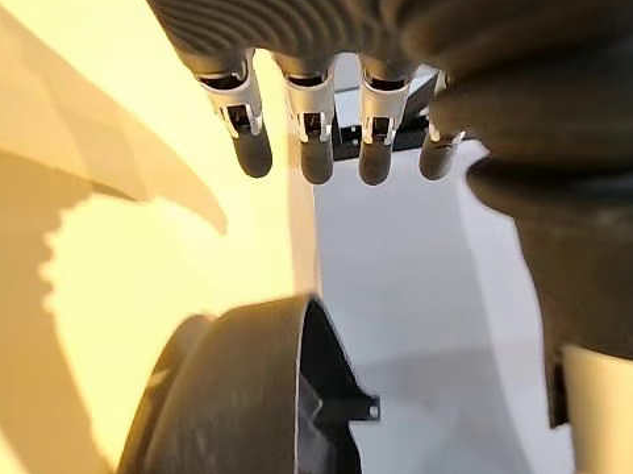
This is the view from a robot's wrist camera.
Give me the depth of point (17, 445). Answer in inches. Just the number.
3.2
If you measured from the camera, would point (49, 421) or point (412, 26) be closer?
point (412, 26)
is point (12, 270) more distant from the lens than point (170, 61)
No.
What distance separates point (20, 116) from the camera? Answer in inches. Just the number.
3.6
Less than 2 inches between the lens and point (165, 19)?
No.
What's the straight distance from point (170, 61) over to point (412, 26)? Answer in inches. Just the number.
5.1
